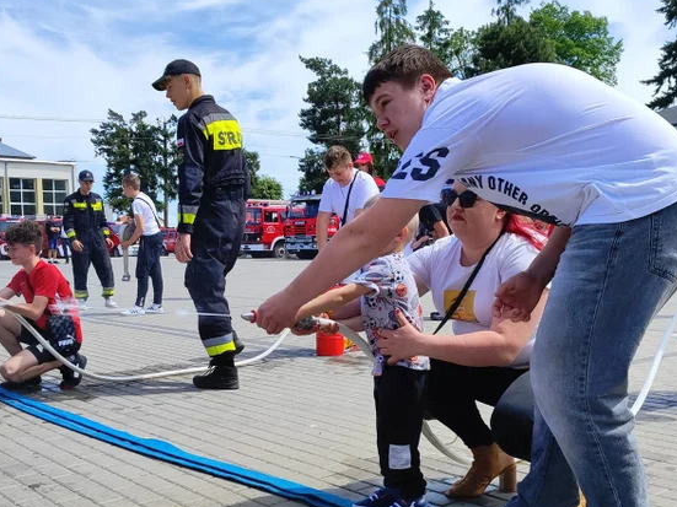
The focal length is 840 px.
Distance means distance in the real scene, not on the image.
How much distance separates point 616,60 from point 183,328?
57.4 m

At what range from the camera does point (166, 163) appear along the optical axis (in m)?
70.0

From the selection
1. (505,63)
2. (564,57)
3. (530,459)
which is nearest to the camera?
(530,459)

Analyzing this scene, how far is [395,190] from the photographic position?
7.78ft

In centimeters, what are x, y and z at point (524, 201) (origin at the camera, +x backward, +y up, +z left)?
(-253, 15, -55)

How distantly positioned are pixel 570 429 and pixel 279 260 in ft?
102

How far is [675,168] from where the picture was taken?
2.45m

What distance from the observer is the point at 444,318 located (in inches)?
140

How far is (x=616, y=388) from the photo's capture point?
2461mm

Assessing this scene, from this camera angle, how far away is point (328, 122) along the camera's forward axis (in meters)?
54.3

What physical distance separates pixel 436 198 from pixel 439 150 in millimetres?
130

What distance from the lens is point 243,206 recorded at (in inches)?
263

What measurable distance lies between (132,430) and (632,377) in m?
3.72

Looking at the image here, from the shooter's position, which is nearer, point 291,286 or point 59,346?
point 291,286

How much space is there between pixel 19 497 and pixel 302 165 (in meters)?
51.2

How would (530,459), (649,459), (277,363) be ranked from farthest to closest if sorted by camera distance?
1. (277,363)
2. (649,459)
3. (530,459)

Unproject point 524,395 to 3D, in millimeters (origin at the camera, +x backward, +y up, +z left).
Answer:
(-3303, -562, -731)

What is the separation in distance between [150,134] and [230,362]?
6705 cm

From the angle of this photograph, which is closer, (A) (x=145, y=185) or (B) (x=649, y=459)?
(B) (x=649, y=459)

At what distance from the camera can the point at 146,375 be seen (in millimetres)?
7027

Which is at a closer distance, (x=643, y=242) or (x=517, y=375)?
(x=643, y=242)

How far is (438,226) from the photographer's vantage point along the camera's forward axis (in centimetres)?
830

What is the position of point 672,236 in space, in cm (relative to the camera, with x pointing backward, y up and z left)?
(-242, 5, -95)
